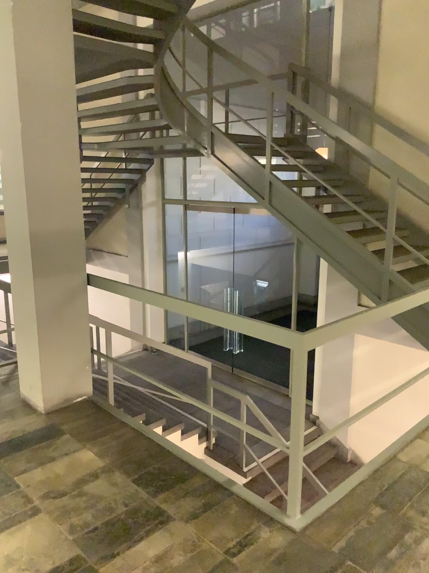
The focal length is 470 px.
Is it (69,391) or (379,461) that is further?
(69,391)

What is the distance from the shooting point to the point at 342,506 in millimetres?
2283

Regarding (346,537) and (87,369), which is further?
(87,369)

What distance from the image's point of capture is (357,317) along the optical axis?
7.45 feet

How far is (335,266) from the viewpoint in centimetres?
430

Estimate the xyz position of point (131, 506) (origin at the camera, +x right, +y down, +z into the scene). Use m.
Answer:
(-0.39, 1.08, 2.26)

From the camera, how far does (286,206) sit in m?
4.55

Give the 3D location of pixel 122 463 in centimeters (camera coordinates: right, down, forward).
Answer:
(-50, 100, 260)

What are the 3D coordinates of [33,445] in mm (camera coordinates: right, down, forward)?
(-1058, 969, 2783)

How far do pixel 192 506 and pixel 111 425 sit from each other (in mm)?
932

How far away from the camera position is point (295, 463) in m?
2.12

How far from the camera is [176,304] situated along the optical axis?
103 inches

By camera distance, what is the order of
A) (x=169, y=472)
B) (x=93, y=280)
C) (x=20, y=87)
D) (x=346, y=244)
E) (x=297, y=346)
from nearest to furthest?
(x=297, y=346), (x=169, y=472), (x=20, y=87), (x=93, y=280), (x=346, y=244)

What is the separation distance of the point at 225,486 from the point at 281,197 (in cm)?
293

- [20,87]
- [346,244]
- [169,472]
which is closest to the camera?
[169,472]

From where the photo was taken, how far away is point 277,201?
15.3 feet

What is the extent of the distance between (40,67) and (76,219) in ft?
3.03

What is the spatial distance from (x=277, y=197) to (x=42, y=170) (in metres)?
2.39

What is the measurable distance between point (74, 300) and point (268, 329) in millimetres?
1594

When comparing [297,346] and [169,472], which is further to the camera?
[169,472]

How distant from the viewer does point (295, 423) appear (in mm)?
2094

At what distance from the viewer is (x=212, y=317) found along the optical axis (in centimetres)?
235

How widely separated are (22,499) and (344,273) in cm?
309
